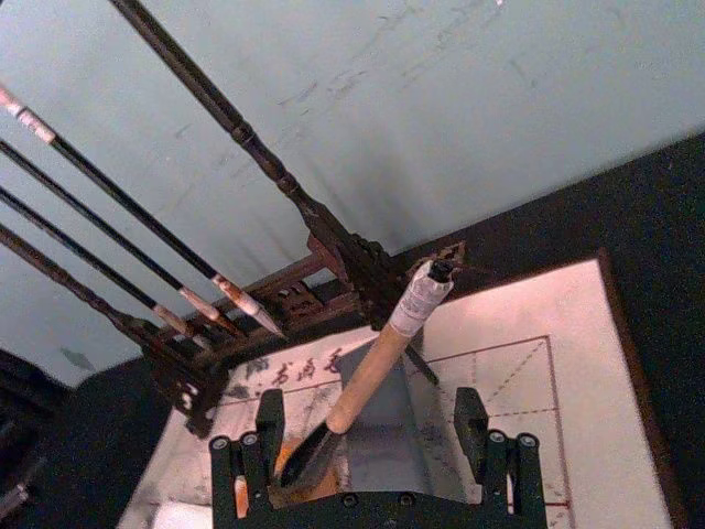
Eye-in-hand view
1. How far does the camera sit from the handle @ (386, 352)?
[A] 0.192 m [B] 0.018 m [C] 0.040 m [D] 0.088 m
[A]
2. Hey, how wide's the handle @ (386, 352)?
0.013 m.
